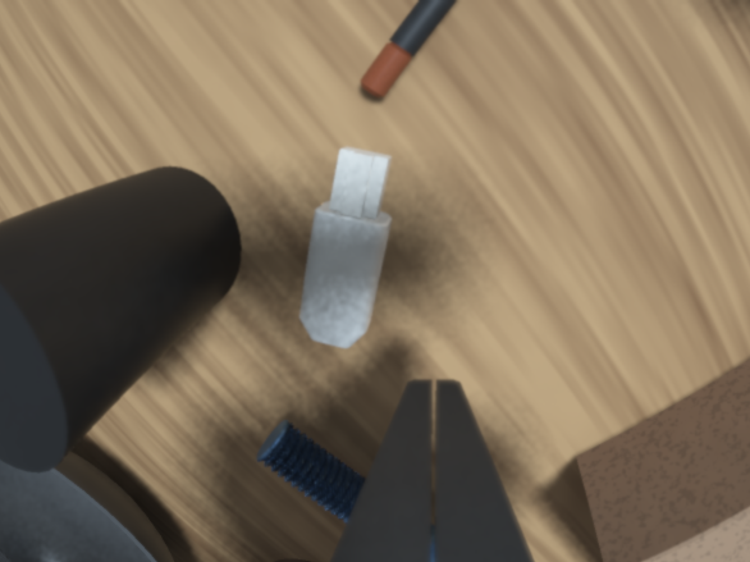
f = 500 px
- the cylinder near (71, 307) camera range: 68 mm
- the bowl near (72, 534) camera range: 196 mm
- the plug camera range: 118 mm
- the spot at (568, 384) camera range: 144 mm
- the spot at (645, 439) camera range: 139 mm
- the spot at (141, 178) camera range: 108 mm
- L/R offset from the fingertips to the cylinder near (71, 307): left 59 mm
